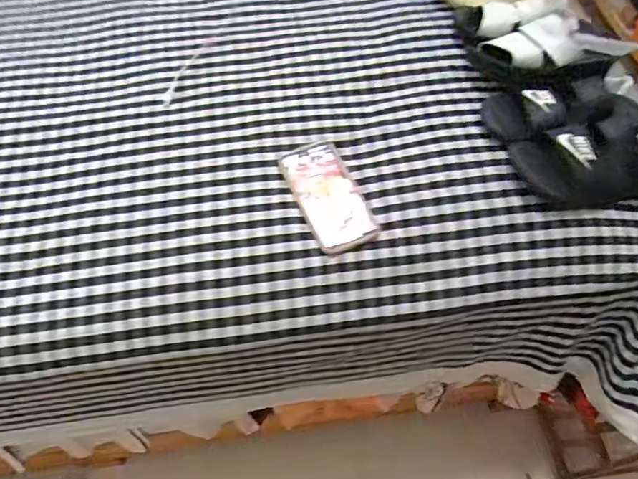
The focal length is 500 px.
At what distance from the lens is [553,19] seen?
719mm

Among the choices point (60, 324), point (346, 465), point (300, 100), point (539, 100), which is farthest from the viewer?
point (346, 465)

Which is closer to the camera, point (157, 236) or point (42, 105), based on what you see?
point (157, 236)

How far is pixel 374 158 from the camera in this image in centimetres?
70.0

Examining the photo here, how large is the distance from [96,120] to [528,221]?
24.96 inches

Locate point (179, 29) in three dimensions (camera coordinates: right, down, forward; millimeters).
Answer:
(-238, -358, 844)

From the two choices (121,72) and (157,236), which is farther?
(121,72)

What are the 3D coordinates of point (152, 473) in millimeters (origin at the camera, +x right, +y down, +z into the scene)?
(-369, 516, 1093)

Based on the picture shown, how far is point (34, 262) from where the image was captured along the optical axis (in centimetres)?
63.1

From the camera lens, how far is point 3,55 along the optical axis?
833 mm

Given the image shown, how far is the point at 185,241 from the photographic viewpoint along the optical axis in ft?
2.105

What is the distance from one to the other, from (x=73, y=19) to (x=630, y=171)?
3.053 ft

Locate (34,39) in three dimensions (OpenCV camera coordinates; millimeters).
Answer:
(-494, -348, 857)

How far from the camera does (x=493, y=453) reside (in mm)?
1159

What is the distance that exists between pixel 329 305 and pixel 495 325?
0.252m

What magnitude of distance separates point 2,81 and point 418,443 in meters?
1.107

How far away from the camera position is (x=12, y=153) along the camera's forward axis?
72.5cm

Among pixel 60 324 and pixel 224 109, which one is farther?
pixel 224 109

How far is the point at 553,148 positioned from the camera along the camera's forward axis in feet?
2.119

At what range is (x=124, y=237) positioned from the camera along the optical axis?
2.101ft

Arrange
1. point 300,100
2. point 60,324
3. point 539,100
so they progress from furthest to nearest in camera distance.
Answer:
point 300,100
point 539,100
point 60,324

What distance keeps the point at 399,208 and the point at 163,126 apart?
372mm

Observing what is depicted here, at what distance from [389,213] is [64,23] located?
685mm
